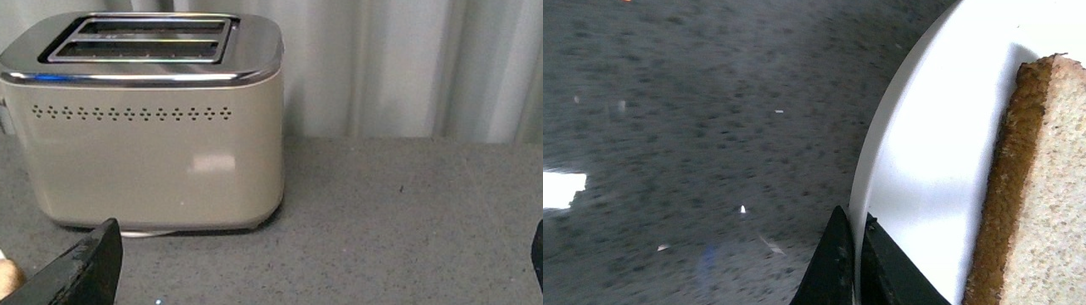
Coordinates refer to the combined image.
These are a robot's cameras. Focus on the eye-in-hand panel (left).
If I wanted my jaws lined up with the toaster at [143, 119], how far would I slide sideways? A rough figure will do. Estimate: 5 in left.
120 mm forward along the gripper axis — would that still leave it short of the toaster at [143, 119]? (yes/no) yes
